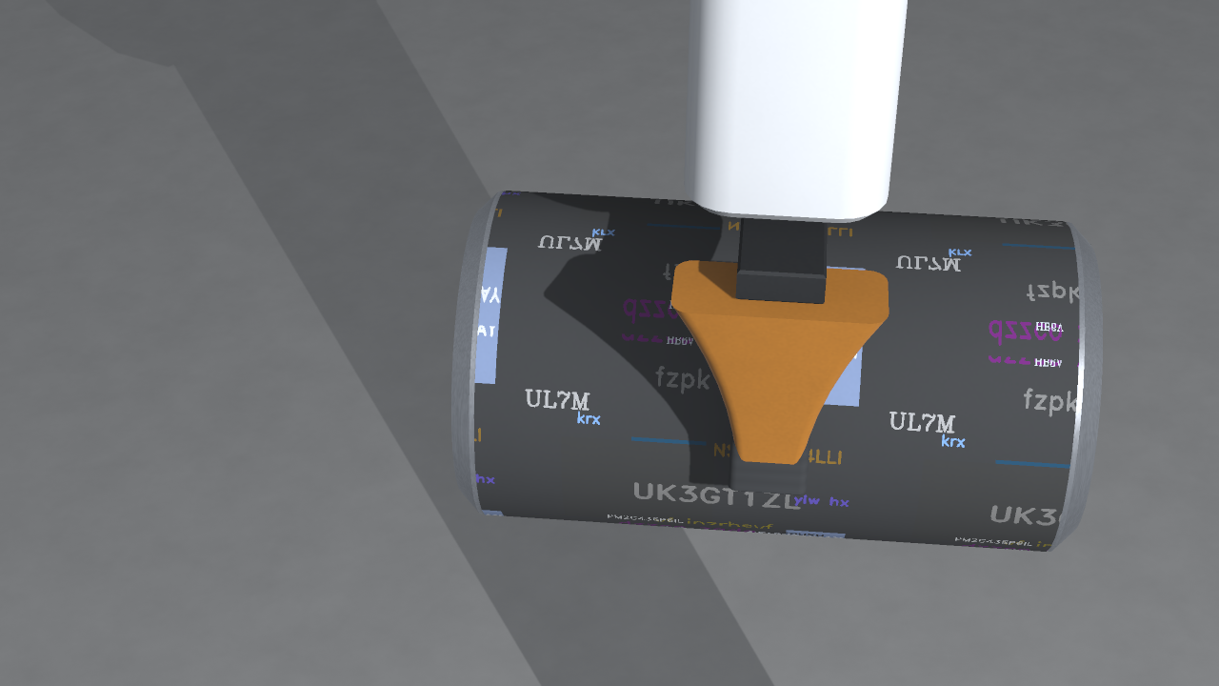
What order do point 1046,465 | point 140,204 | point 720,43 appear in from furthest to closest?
point 140,204 → point 1046,465 → point 720,43

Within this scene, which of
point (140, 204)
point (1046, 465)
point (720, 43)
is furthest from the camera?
point (140, 204)

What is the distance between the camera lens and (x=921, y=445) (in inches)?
15.50

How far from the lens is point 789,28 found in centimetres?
34.6

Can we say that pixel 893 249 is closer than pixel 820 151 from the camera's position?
No

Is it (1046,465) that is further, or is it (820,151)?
(1046,465)

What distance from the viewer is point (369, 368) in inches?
94.30

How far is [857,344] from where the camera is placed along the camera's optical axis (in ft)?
1.179

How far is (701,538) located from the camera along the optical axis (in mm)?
2119

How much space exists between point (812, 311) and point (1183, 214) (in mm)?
2322

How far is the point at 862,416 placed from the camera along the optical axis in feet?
1.289

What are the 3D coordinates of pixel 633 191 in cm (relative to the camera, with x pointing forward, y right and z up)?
(268.9, 3.1, 19.3)

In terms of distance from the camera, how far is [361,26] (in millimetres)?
3126

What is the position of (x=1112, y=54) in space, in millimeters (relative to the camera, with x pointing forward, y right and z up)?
(2931, 700, 400)

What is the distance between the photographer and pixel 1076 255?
0.401 meters

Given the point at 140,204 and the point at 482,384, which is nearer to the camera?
the point at 482,384

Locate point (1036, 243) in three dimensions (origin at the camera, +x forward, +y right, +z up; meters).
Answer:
(0.404, 0.082, 0.019)

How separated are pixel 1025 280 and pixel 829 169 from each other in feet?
0.187

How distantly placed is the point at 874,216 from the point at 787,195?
0.054 metres

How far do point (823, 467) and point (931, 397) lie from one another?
0.080ft

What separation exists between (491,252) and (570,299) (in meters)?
0.019

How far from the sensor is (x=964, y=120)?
2798 mm

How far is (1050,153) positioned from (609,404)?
2.400m
